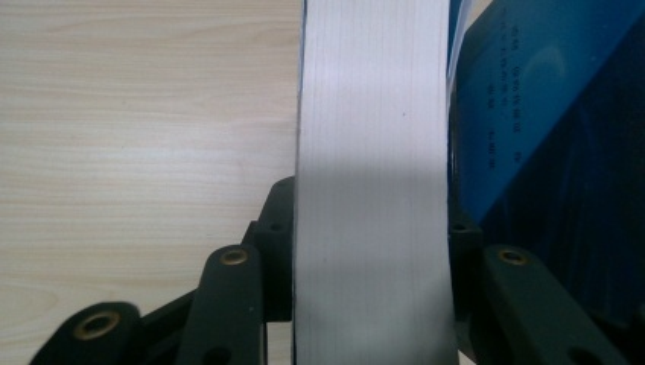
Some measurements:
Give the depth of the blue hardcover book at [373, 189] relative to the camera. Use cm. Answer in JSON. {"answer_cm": 7.4}
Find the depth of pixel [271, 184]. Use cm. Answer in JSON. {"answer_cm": 30.5}
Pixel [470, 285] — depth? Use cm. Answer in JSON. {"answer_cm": 7.8}
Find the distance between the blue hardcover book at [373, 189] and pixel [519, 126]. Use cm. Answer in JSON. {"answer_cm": 9.4}
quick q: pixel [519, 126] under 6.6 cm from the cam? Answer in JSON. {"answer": false}
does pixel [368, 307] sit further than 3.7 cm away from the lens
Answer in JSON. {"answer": true}
